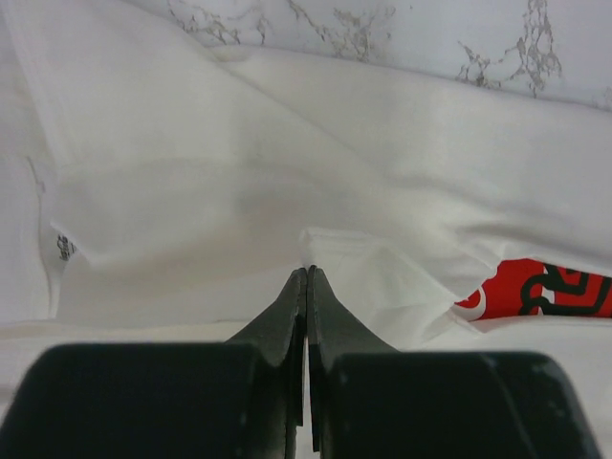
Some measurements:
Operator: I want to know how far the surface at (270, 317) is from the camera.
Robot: Approximately 94 mm
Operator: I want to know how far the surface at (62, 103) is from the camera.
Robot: Approximately 177 mm
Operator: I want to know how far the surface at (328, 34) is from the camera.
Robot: Approximately 196 mm
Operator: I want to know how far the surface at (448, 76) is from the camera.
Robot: Approximately 211 mm
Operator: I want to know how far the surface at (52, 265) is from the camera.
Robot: Approximately 205 mm
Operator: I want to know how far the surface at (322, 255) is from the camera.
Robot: Approximately 212 mm
